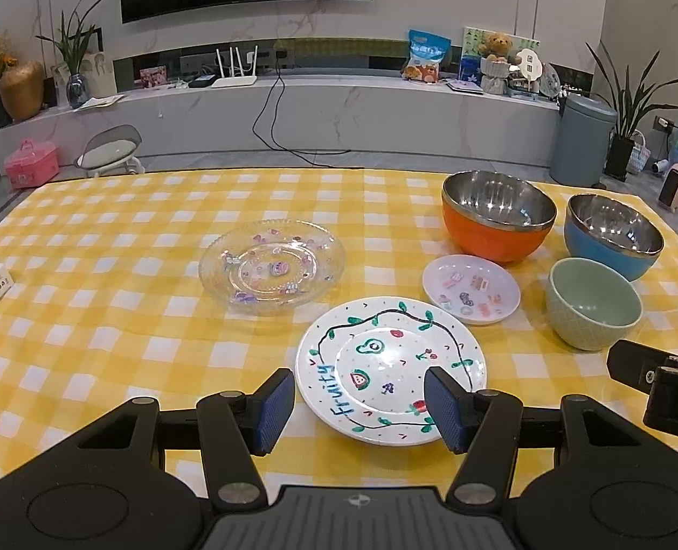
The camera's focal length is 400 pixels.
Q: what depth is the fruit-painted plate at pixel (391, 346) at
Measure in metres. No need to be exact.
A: 0.31 meters
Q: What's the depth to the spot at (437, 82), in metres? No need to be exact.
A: 1.60 meters
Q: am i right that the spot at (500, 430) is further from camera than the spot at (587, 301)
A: Nope
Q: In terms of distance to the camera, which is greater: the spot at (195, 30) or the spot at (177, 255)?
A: The spot at (195, 30)
